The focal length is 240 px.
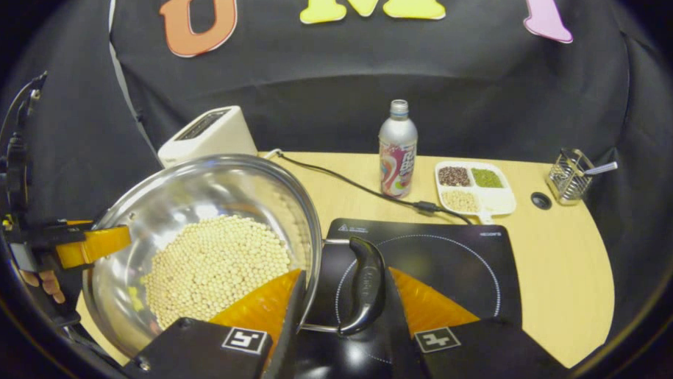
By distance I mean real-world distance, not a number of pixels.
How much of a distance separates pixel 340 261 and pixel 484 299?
0.189 metres

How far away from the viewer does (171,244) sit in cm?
21.6

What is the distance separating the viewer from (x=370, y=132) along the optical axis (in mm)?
651

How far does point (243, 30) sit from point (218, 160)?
0.533m

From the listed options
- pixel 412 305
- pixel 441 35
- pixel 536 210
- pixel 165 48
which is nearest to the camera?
pixel 412 305

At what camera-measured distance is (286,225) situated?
0.687 ft

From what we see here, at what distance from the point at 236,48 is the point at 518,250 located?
83.9cm

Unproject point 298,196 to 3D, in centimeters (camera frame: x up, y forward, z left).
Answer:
(-0.7, 18.9, 3.0)

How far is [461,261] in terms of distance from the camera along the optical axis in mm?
263

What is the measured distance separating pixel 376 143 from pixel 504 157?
1.366 ft

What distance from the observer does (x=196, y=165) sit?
0.758 ft

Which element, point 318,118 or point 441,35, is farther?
point 318,118

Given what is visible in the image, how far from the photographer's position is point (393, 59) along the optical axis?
1.625 ft

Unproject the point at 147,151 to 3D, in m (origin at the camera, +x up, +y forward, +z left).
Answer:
(0.160, 0.694, 0.744)

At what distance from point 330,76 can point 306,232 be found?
0.530 metres

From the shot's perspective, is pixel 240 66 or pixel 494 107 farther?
pixel 240 66

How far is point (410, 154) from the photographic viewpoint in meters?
0.378

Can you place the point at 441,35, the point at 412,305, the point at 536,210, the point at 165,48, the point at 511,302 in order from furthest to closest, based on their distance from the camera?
the point at 165,48 → the point at 441,35 → the point at 536,210 → the point at 511,302 → the point at 412,305

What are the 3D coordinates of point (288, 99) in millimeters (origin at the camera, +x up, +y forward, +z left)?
(286, 615, 136)

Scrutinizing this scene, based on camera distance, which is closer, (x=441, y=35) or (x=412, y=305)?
(x=412, y=305)

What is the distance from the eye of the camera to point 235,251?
8.14 inches

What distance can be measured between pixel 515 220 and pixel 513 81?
16.57 inches

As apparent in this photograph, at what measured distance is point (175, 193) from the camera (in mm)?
230
